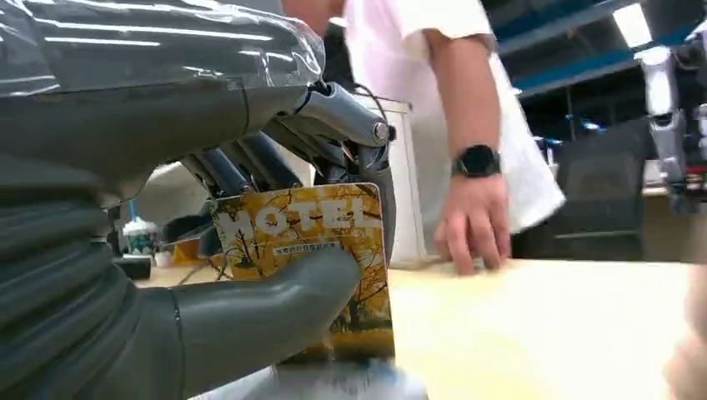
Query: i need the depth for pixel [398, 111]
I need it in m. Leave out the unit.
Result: 0.523
